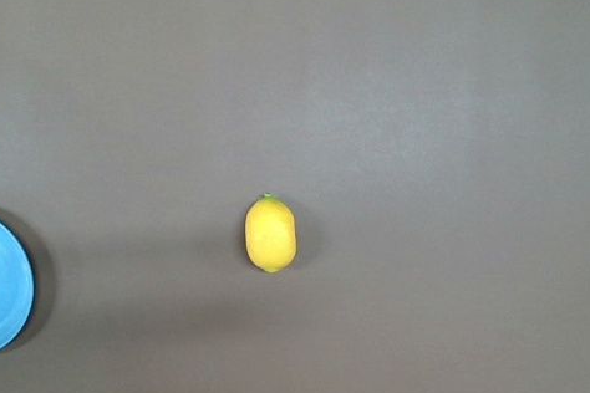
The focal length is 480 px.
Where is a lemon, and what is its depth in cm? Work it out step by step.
Position in the image: (269, 219)
Edge pixels: (270, 194), (270, 271)
Span in pixels = 271 - 194 = 77 px
Actual span: about 9.1 cm
Depth = focal length * actual span / span in pixels = 480 * 9.1 / 77 = 56.7 cm
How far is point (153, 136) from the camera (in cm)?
59.2
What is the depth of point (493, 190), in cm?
59.3
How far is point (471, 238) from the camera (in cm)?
60.2
